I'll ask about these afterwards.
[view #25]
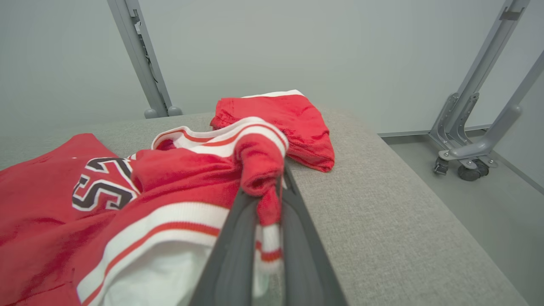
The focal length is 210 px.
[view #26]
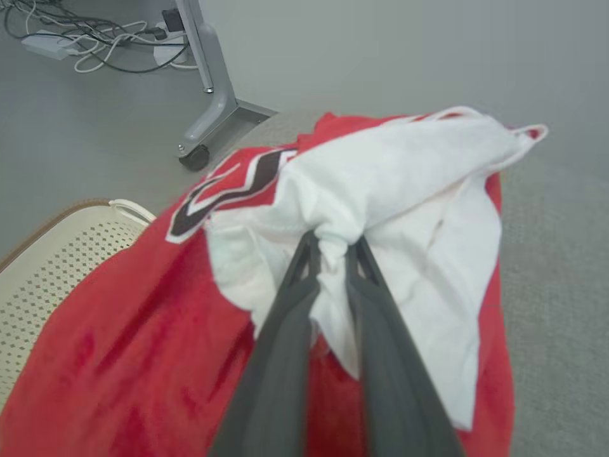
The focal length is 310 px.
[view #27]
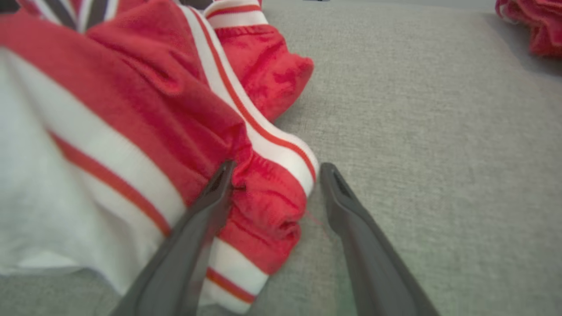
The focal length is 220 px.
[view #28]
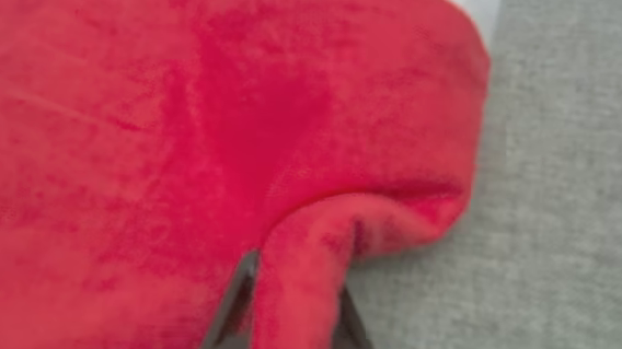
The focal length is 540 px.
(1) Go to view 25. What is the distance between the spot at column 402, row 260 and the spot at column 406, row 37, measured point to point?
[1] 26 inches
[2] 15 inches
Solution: [1]
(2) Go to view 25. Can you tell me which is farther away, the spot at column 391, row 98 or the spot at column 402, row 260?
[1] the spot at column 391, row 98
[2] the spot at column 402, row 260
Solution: [1]
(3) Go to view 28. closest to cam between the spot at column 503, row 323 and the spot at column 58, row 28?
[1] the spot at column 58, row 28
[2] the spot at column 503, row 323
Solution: [2]
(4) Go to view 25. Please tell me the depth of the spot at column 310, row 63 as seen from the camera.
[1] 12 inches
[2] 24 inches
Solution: [2]
